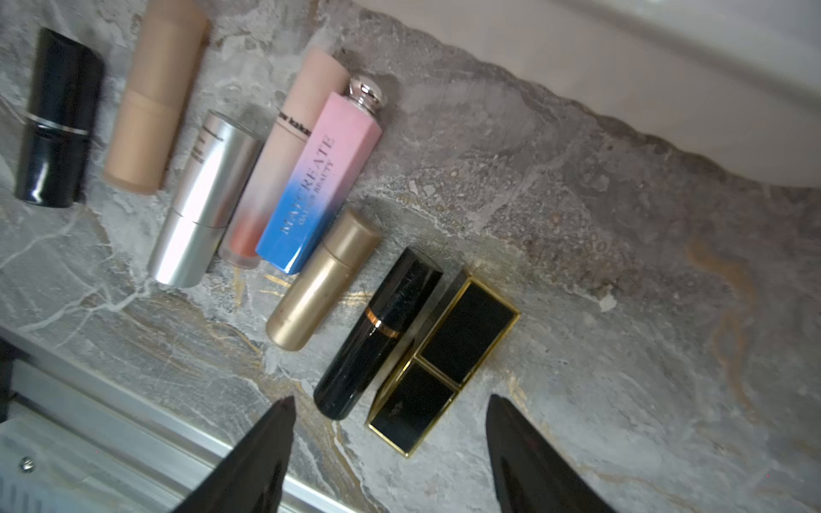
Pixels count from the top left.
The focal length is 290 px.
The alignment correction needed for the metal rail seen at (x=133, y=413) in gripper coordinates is 15.7 cm left and 6.9 cm down.
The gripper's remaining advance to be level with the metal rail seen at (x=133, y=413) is 4.9 cm.
